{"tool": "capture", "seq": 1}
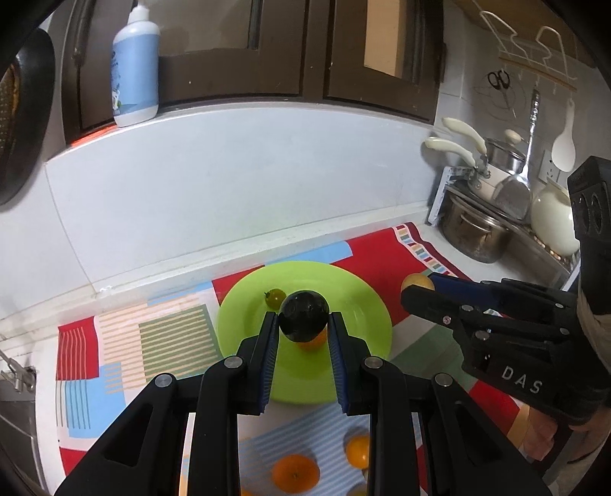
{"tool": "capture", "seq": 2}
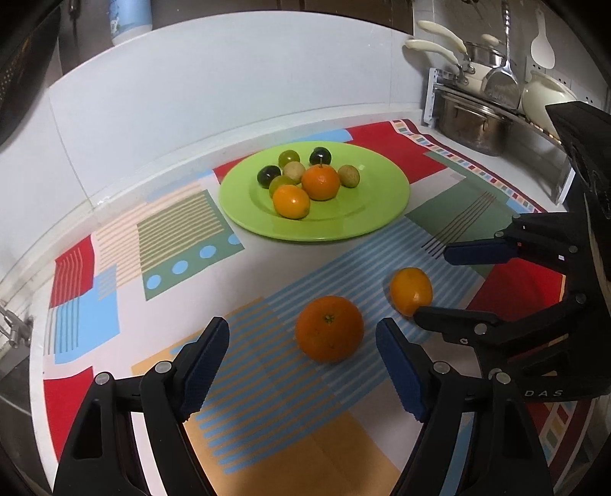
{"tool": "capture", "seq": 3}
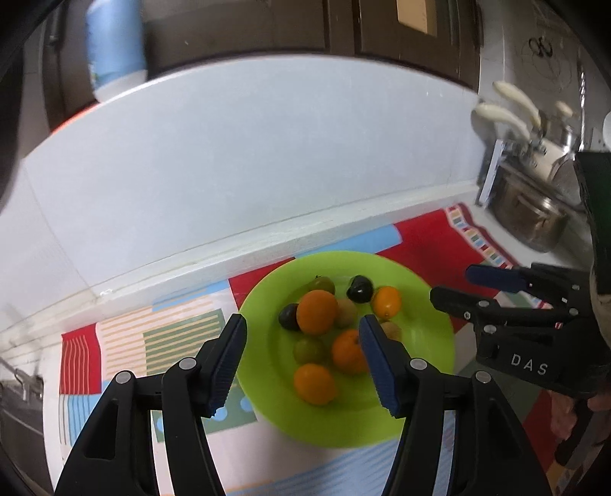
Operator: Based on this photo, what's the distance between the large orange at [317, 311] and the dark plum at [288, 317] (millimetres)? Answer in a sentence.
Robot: From the large orange at [317, 311] to the dark plum at [288, 317] it is 33 millimetres.
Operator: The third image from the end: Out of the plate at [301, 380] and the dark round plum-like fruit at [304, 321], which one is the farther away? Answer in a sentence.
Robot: Of the plate at [301, 380] and the dark round plum-like fruit at [304, 321], the one with the larger depth is the plate.
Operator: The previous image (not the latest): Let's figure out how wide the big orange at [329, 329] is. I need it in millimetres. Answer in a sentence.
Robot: To grasp the big orange at [329, 329], the gripper must open about 40 millimetres.
